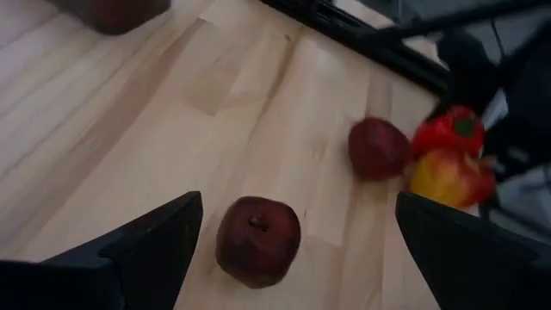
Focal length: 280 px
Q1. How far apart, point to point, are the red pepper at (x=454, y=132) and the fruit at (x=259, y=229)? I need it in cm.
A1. Estimated: 26 centimetres.

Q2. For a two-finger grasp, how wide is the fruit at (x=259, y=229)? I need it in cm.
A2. I'd put it at 6 centimetres.

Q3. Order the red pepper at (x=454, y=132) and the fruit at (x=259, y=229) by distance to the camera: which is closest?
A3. The closer one is the fruit.

